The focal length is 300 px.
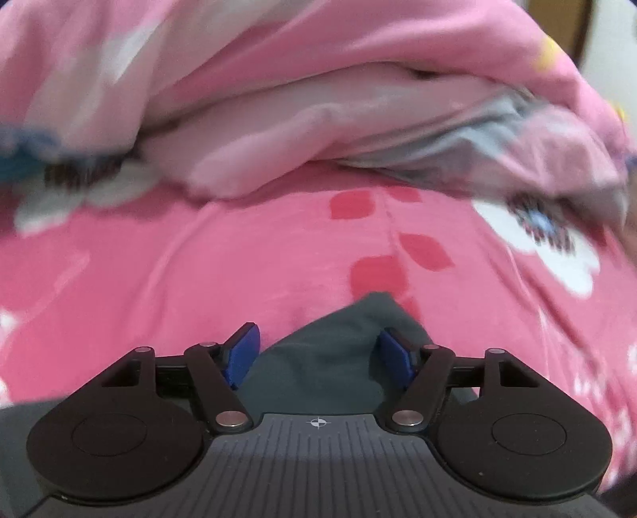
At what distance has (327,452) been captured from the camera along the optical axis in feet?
0.163

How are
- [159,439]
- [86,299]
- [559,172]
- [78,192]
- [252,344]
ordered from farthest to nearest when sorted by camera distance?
[559,172], [78,192], [86,299], [252,344], [159,439]

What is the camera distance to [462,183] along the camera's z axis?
31.8 centimetres

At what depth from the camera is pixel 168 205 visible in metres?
0.235

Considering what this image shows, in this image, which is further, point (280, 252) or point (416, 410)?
point (280, 252)

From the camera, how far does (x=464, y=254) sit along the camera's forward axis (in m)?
0.302

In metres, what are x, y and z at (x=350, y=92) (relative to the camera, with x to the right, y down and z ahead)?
(0.026, -0.143, 0.220)

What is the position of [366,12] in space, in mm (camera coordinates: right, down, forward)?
(33, -178, 155)

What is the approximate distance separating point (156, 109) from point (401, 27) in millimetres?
200

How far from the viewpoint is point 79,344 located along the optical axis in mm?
125

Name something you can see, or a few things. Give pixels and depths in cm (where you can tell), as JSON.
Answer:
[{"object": "garment", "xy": [339, 339]}, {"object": "bed", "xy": [199, 271], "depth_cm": 19.2}]

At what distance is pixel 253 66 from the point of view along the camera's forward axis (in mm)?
175

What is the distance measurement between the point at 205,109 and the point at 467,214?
1.070 ft

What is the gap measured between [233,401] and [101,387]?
3.9 cm

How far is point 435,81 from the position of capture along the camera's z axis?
0.226 m

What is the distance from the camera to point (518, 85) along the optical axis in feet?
0.820

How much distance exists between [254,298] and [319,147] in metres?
0.138

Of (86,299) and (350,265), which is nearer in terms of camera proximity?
(86,299)
